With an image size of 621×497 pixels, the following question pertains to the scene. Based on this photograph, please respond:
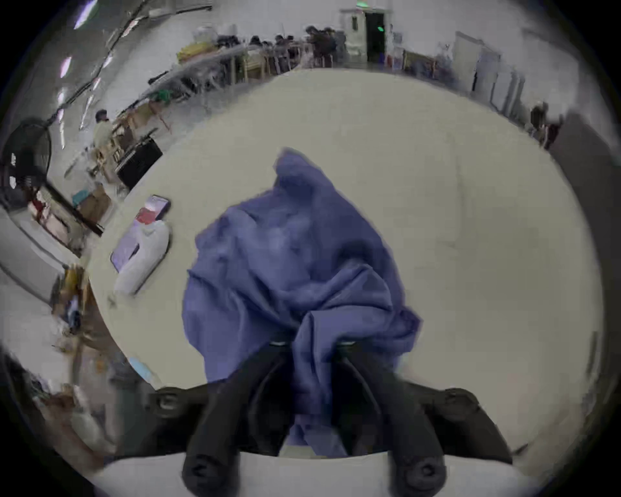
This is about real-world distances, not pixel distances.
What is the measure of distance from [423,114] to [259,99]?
1.798 feet

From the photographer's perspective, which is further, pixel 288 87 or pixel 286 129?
pixel 288 87

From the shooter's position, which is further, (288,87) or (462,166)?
(288,87)

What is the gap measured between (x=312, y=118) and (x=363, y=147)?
0.168 metres

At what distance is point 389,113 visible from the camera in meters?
0.366

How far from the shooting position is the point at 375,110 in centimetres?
37.5

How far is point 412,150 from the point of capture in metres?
0.299

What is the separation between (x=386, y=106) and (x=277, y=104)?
0.326 meters

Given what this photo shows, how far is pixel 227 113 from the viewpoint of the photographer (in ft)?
1.655

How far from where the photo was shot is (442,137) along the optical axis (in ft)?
1.040

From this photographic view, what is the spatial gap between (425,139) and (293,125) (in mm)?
305

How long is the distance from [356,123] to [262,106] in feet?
1.111

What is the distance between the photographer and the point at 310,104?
1.382ft

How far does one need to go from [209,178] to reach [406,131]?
1.443 feet

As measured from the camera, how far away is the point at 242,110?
19.07 inches

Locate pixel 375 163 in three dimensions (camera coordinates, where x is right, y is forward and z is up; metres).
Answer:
(0.115, 0.290, 0.151)

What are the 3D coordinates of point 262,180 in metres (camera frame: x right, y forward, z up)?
(-0.081, 0.290, 0.116)

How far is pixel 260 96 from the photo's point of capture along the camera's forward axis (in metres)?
0.530

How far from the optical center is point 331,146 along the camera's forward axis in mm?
312

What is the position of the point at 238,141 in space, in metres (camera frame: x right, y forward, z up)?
(-0.172, 0.368, 0.256)
